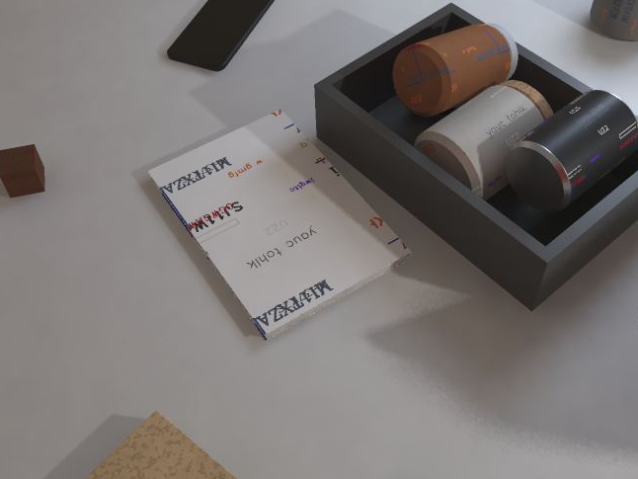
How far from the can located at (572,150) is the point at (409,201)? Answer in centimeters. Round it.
17 centimeters
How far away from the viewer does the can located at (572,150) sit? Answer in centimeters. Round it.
70 centimeters
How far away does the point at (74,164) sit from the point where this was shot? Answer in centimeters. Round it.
86 centimeters
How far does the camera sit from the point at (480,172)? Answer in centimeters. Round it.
74 centimeters
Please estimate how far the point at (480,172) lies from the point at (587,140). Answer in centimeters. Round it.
10 centimeters
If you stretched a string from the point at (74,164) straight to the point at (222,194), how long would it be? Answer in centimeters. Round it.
17 centimeters
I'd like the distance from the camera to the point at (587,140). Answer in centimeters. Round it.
71 centimeters
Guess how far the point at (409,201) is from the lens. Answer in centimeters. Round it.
80 centimeters
